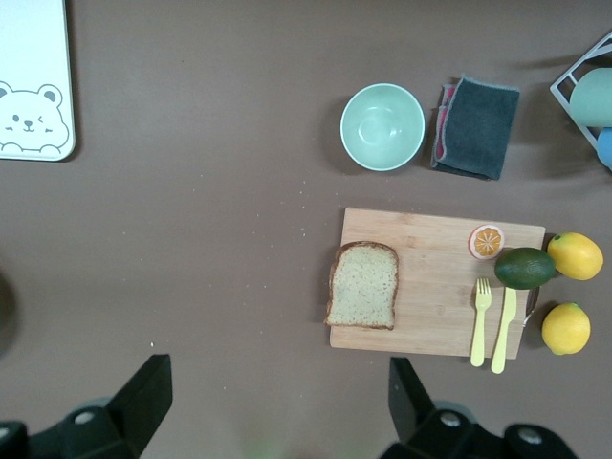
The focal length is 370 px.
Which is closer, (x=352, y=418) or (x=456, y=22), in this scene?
(x=456, y=22)

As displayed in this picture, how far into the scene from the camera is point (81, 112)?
560mm

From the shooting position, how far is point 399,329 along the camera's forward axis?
628 mm

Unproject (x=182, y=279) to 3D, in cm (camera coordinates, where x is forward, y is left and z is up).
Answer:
(61.3, 20.9, -8.1)

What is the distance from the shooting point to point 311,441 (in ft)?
2.219

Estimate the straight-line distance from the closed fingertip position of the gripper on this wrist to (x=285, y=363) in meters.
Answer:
0.513

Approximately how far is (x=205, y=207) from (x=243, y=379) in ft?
1.009

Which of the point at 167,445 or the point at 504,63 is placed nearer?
the point at 504,63

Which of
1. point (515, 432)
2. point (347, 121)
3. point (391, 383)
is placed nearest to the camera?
point (515, 432)

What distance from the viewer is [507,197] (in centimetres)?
60.1

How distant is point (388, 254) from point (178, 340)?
0.384 meters

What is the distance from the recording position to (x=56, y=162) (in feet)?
1.878

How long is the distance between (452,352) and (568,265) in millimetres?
232

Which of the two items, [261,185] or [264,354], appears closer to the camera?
[261,185]

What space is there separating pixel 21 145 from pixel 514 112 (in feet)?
2.488

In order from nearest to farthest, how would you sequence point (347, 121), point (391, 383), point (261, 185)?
point (391, 383) < point (347, 121) < point (261, 185)

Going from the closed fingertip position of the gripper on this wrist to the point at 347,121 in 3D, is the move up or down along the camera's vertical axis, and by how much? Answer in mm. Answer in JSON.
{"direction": "up", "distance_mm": 220}

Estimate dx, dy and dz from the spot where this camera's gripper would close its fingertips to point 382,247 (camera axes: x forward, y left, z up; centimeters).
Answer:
(42.4, -12.9, 3.4)

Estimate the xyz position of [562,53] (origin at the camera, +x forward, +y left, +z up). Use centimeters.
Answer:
(56.2, -39.0, 27.3)

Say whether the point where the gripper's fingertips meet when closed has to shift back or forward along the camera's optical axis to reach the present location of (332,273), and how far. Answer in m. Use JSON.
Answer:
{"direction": "forward", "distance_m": 0.427}

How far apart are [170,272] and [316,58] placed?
41.0 cm

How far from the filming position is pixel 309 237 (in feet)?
1.988

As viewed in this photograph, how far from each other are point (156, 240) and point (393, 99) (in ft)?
1.404

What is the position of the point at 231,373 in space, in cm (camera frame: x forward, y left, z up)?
(64.7, 13.4, -25.0)

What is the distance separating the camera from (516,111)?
0.576 meters

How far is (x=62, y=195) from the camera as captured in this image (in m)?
0.582

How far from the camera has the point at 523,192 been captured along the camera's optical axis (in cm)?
60.1
